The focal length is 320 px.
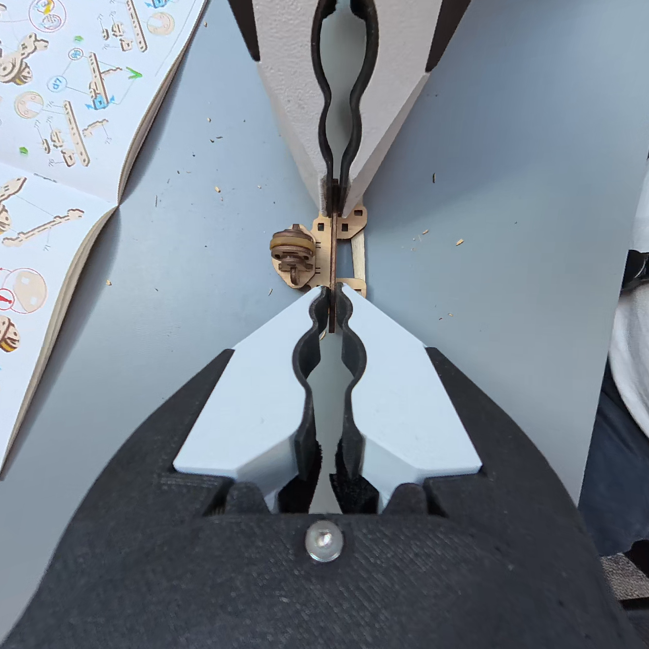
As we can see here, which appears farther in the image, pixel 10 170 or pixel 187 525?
pixel 10 170

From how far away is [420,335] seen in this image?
6.46 inches

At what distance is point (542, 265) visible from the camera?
0.539 feet

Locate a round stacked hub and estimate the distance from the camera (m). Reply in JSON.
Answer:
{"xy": [292, 251], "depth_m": 0.140}

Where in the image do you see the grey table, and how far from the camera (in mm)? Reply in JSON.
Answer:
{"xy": [510, 183], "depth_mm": 167}

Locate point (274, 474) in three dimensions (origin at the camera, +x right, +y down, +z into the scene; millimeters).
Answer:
(-11, 32, 70)

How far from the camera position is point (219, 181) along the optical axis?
0.562 ft

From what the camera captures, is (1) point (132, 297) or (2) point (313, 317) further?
(1) point (132, 297)

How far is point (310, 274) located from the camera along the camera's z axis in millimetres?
158

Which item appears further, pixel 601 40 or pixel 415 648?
pixel 601 40

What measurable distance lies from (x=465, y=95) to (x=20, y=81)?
0.237 meters

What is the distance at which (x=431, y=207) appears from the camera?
6.60 inches

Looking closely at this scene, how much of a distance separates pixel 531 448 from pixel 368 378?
0.039 m

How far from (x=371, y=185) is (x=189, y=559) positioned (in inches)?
6.65

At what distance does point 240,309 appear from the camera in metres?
0.167

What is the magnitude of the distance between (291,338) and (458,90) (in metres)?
0.172

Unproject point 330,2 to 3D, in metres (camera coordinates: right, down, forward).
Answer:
(0.002, -0.115, 0.112)

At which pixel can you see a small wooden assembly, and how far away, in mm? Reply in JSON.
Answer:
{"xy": [324, 255], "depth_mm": 162}

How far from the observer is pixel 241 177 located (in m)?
0.171

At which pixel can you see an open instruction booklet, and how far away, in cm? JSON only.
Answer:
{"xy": [35, 142], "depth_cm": 16.9}

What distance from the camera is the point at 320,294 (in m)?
0.125
